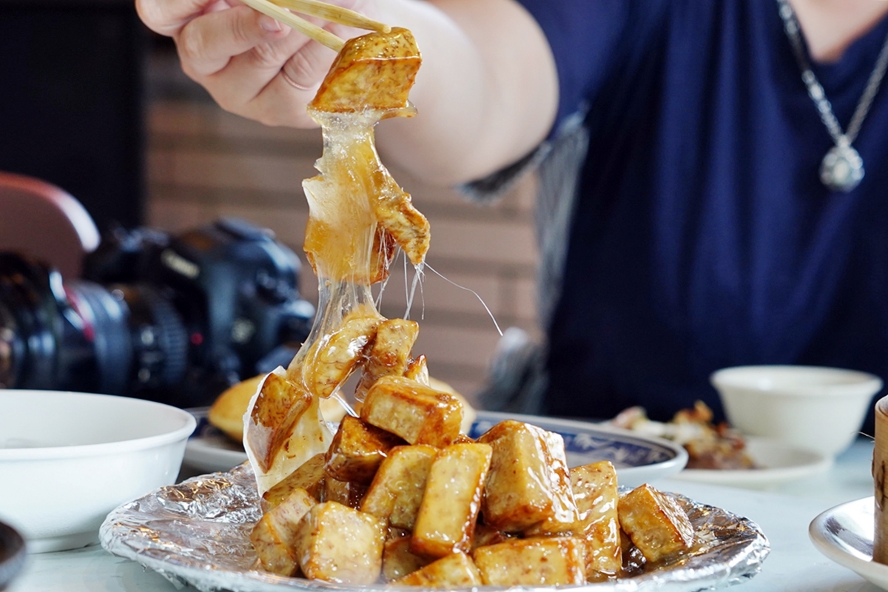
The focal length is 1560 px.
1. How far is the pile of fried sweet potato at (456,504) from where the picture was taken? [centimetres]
53
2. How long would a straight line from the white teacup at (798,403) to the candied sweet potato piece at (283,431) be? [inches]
14
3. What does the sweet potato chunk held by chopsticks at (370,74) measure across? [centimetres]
3
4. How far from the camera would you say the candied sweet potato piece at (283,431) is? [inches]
24
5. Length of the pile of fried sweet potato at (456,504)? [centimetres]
15
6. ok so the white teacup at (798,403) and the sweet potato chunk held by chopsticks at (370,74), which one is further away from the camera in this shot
white teacup
